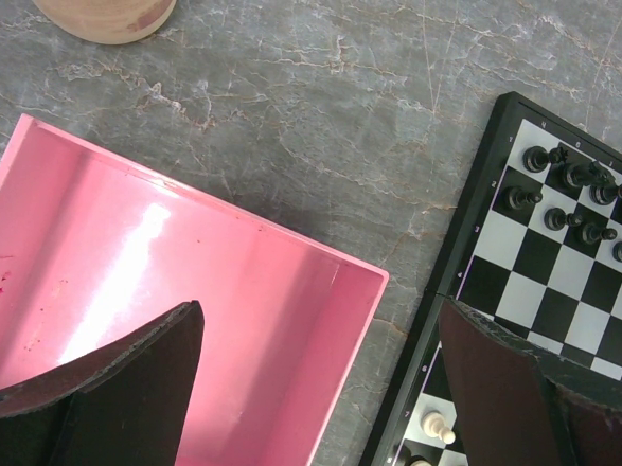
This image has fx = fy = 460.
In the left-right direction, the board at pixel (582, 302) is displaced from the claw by 18.5 cm right.
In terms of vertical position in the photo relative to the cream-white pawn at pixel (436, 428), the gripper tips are further up.
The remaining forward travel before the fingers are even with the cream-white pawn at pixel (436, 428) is 2.1 cm.
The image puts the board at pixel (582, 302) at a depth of 32.6 cm.
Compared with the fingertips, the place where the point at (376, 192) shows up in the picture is higher.
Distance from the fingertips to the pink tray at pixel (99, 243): 15.9 cm.
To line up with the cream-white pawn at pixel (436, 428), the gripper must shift right.
